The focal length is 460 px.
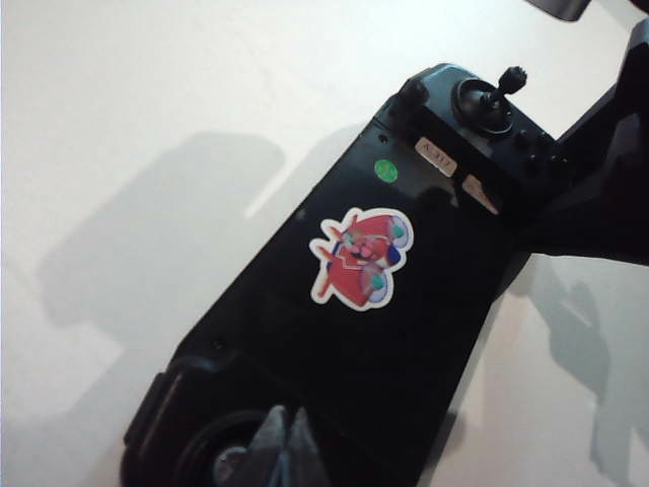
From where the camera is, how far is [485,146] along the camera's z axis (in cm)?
19.4

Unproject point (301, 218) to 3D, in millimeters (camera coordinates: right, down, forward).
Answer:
(-11, -9, 160)

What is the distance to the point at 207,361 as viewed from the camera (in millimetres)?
123

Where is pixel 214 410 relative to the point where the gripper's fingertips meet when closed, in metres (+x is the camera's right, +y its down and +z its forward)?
(-0.021, 0.004, 0.021)

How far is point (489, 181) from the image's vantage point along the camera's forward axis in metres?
0.196

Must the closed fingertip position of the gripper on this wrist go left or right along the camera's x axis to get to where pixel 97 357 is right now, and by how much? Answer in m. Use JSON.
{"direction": "left", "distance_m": 0.062}

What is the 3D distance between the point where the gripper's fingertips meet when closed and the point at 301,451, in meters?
0.014

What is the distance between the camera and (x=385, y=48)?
25.0 centimetres

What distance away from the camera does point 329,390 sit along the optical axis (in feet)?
0.447

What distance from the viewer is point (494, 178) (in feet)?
0.639

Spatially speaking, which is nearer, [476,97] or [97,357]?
[97,357]

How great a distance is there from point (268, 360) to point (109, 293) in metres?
0.058

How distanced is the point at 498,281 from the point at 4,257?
0.169 m

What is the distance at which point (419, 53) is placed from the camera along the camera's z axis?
0.261 meters

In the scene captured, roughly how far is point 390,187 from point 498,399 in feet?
0.336

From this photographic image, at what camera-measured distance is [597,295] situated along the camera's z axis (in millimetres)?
250

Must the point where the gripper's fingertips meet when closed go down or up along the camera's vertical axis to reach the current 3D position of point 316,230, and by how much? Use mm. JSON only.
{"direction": "up", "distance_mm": 43}

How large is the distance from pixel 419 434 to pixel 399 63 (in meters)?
0.191

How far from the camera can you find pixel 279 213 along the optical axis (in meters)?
0.186

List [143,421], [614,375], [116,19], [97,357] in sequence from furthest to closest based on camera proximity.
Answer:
[614,375], [116,19], [97,357], [143,421]

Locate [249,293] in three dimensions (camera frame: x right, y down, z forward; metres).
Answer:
(-0.026, 0.015, 0.141)

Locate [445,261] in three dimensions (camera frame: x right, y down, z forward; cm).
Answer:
(4.3, 0.6, 17.4)

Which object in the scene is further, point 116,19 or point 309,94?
point 309,94

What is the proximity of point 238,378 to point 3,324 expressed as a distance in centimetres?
7.2

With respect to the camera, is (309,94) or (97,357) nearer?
(97,357)

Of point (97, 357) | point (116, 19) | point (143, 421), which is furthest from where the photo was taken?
point (116, 19)

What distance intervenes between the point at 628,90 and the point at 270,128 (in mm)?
149
